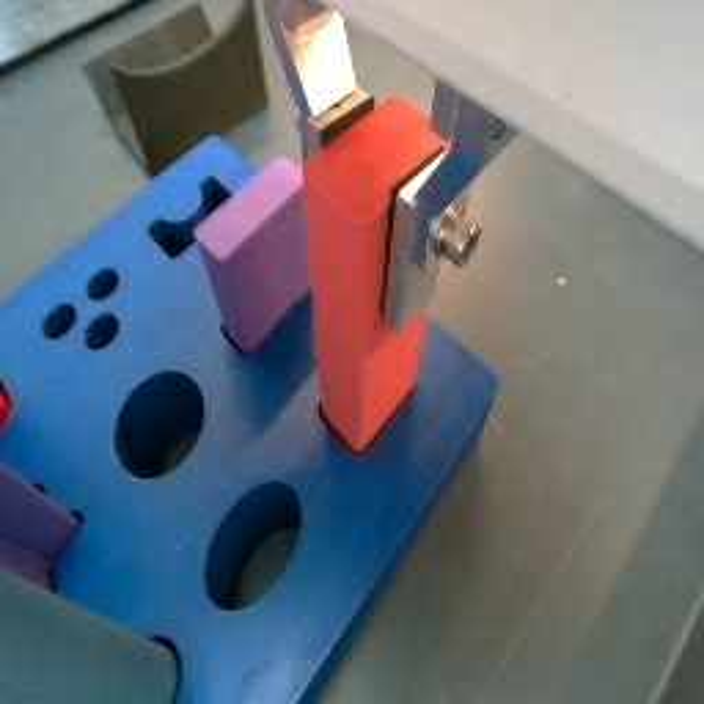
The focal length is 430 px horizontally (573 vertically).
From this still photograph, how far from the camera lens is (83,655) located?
0.11m

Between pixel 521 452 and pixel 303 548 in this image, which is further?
pixel 521 452

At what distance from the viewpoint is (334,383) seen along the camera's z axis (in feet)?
0.59

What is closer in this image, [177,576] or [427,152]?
[427,152]

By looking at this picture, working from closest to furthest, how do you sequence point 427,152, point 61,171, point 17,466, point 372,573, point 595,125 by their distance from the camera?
point 595,125 → point 427,152 → point 372,573 → point 17,466 → point 61,171

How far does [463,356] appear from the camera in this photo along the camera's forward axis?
216 millimetres

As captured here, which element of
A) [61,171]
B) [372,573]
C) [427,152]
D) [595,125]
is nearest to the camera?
[595,125]

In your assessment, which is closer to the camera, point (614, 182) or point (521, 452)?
point (614, 182)

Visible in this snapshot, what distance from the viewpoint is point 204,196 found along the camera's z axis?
0.924 feet

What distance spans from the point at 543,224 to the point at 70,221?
372 mm

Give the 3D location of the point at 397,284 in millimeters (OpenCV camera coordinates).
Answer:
(16, -16, 132)

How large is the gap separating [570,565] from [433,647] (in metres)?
0.08

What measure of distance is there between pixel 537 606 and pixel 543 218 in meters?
0.21

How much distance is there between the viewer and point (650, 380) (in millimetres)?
264

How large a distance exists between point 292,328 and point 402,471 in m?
0.08

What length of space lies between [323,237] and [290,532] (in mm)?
138

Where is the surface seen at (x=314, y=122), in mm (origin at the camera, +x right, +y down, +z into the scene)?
(-9, -53, 129)

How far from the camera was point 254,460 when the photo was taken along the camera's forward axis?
196mm

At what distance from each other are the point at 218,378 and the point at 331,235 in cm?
10.9

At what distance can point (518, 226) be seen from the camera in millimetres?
324

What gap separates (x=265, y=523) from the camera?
0.711ft

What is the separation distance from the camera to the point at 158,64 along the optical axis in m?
0.40

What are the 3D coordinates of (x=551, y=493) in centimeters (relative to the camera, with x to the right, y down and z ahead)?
(11.4, 5.7, 23.6)
